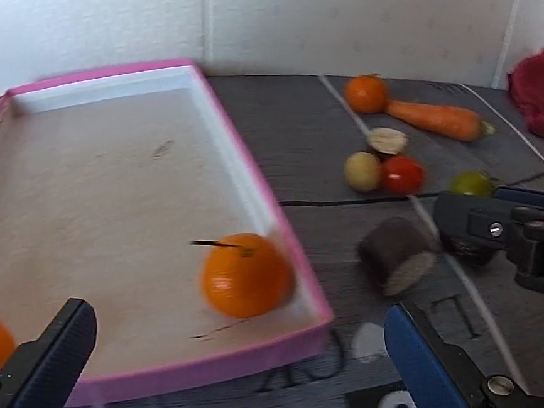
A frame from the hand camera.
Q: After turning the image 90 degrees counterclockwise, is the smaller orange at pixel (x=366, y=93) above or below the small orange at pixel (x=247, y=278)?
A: above
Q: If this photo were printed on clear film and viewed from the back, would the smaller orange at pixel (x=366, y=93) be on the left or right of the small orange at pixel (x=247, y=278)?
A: left
